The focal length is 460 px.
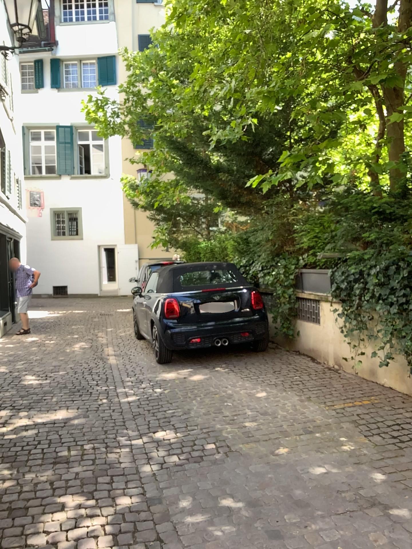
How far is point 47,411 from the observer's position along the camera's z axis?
4410 millimetres

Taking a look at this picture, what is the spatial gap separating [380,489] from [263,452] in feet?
2.83

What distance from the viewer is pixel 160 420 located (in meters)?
4.11

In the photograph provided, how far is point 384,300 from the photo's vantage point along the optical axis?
4.54 meters

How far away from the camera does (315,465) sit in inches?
122

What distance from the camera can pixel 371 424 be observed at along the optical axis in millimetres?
3783

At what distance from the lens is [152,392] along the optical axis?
4.94m

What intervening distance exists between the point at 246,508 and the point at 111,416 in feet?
6.54

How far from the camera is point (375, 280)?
15.0 ft

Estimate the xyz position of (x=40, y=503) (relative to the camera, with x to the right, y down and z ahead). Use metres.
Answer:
(-0.98, 1.36, 2.69)

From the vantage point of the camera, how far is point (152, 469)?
10.3ft

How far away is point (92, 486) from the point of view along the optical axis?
9.51ft

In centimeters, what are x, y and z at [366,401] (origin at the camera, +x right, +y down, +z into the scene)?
(152, 122, 436)

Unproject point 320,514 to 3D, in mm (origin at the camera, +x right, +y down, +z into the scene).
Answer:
(617, 1322, 2502)
